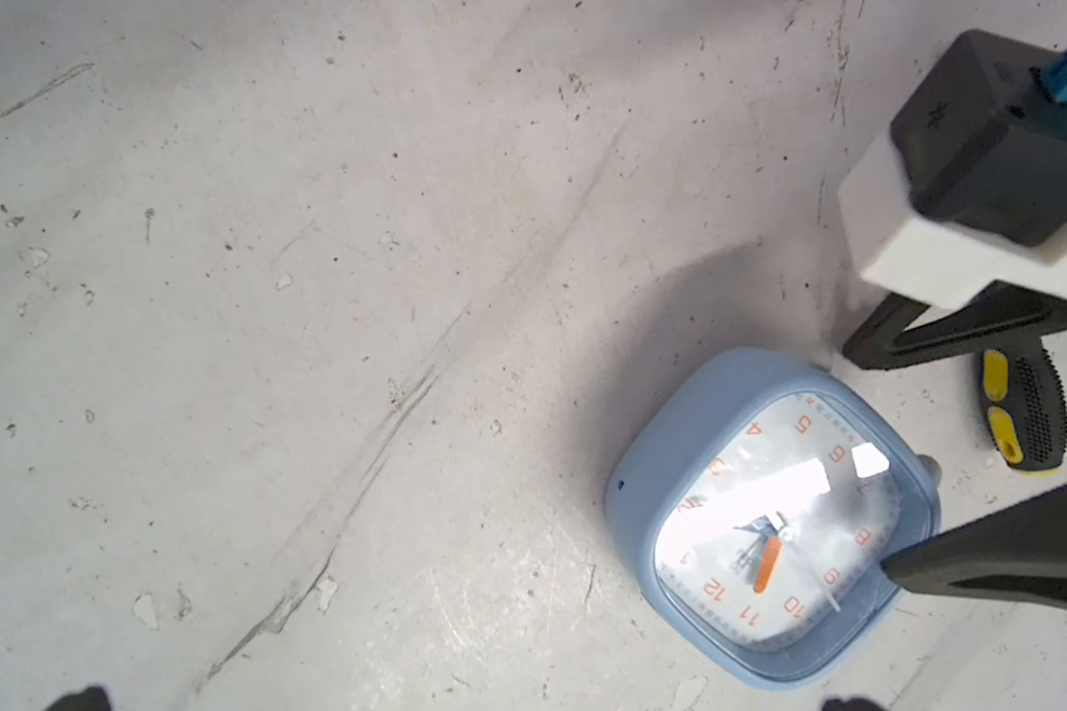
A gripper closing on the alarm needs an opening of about 9.9 cm.
